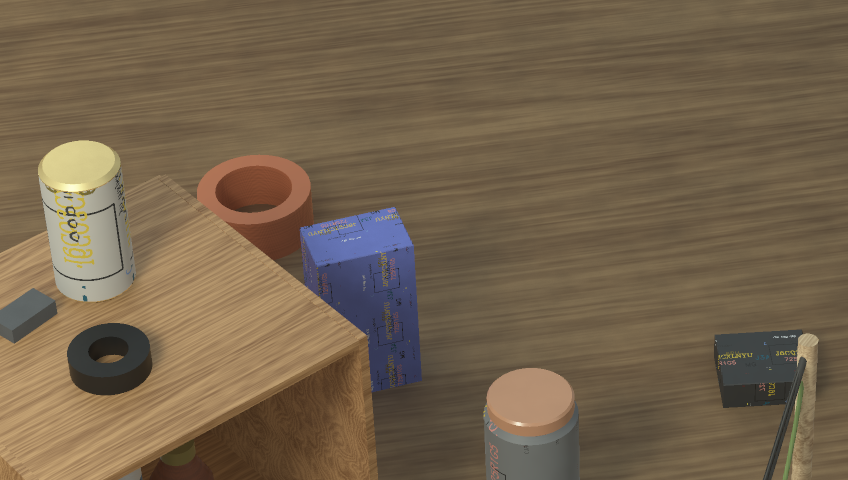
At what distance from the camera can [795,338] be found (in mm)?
2656

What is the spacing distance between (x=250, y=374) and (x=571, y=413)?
11.87 inches

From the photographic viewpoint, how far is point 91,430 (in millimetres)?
2231

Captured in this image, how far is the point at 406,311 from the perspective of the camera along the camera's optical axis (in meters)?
2.620

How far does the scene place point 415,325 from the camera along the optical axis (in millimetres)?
2633

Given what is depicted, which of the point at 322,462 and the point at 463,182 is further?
the point at 463,182

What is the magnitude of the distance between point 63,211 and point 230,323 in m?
0.162

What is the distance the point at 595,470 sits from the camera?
2572 mm

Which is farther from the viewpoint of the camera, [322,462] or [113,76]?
[113,76]

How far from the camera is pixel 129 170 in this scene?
2.952m

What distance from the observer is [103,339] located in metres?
2.289

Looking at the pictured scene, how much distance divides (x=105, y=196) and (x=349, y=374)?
24.5cm

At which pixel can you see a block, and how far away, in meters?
(26, 315), 2.322 meters

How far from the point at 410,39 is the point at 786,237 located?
0.518 m

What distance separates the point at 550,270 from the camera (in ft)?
9.169

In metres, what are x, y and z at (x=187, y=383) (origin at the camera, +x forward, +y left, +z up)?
(2.269, 0.186, -0.113)

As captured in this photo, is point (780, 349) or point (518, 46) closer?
point (780, 349)

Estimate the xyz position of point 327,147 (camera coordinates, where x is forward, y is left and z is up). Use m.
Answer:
(2.967, 0.099, 0.095)

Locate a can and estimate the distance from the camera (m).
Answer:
[87,221], 2.295 m
